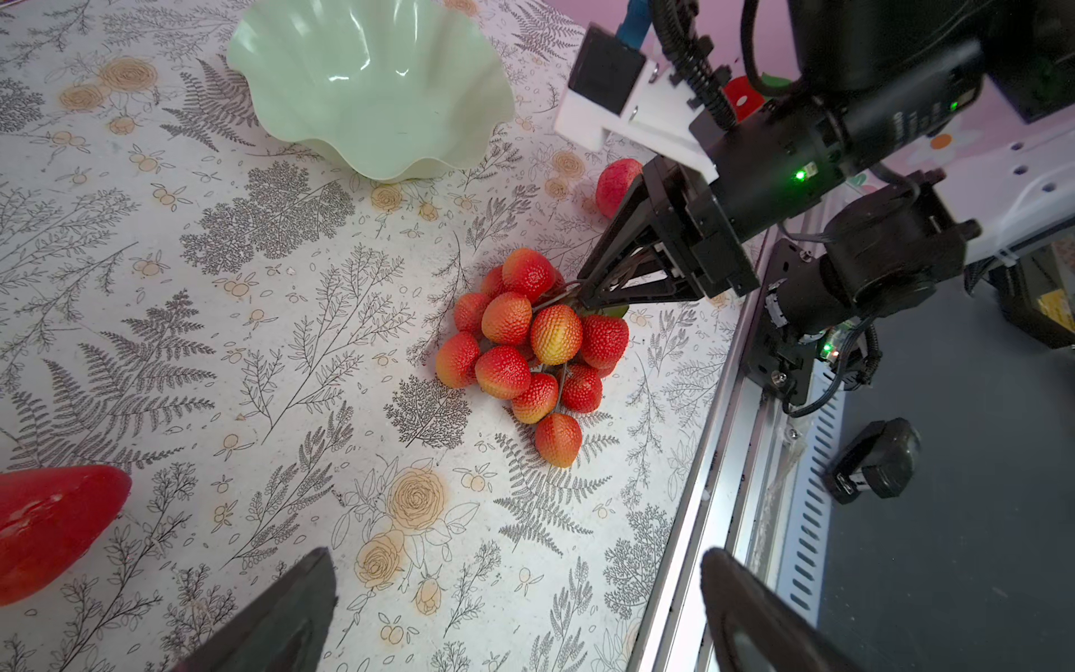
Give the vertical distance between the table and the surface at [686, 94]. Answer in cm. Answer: 19.6 cm.
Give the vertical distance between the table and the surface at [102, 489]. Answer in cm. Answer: 3.1 cm.
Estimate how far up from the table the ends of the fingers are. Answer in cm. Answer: 18.6 cm.
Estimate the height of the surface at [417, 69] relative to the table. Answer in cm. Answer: 3.3 cm.
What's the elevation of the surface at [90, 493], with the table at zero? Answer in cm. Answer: 3.6 cm.
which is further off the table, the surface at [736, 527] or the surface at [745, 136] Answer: The surface at [745, 136].
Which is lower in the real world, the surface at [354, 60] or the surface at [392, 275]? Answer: The surface at [392, 275].
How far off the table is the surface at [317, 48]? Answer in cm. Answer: 4.1 cm.
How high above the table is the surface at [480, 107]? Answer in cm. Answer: 4.5 cm.
